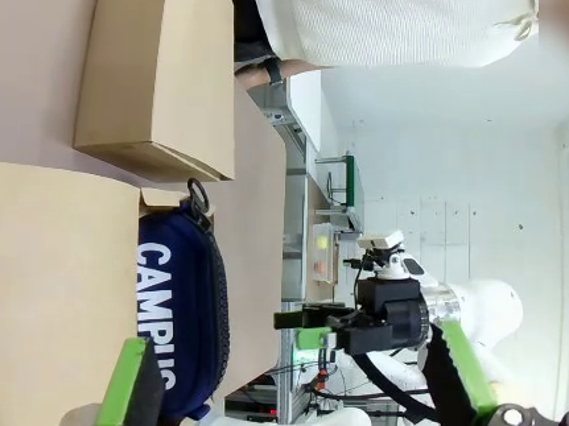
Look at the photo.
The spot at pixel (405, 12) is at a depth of 0.759 metres.
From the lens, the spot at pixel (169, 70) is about 0.422 metres away.
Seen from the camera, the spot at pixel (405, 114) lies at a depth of 3.465 metres.
